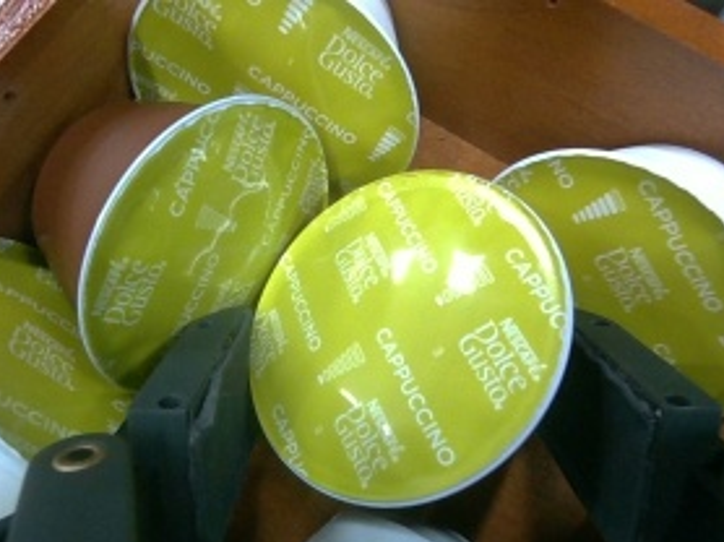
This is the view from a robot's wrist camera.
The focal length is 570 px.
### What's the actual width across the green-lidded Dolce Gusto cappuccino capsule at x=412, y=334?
About 4.4 centimeters, judging by the image.

